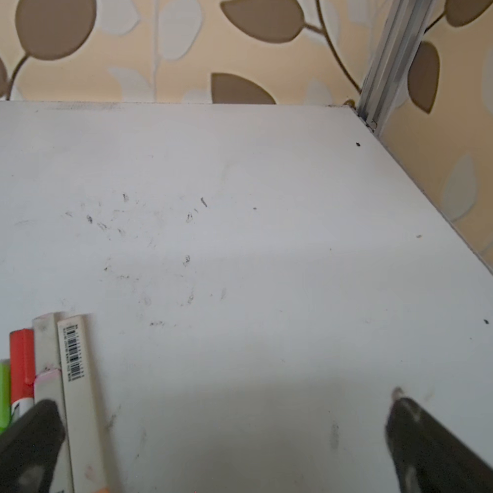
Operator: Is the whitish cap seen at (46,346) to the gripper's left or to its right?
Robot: left
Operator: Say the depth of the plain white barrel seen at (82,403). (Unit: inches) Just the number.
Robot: 6.8
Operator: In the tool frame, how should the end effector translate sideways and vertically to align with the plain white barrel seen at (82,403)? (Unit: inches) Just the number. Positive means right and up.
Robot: (-2.8, -2.6)
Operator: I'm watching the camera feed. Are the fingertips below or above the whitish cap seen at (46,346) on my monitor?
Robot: below
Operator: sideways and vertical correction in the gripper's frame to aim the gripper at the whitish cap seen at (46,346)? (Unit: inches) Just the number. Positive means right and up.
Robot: (-4.0, -2.2)
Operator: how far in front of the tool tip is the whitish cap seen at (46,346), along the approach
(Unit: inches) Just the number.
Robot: 3.2
